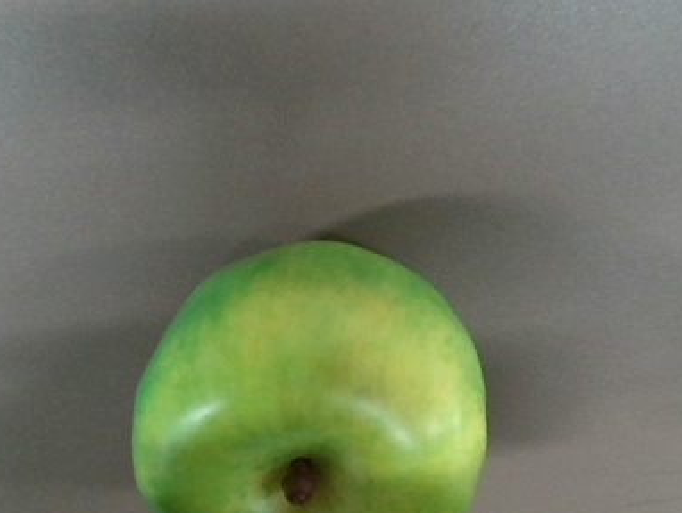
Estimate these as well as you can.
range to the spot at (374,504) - 14 centimeters.
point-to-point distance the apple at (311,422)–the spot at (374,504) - 2 centimeters.
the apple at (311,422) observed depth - 13 centimeters.
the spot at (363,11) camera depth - 17 centimeters.
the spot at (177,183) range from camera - 18 centimeters.
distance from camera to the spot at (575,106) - 17 centimeters.
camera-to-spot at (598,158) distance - 18 centimeters.
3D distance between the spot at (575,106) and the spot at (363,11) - 6 centimeters.
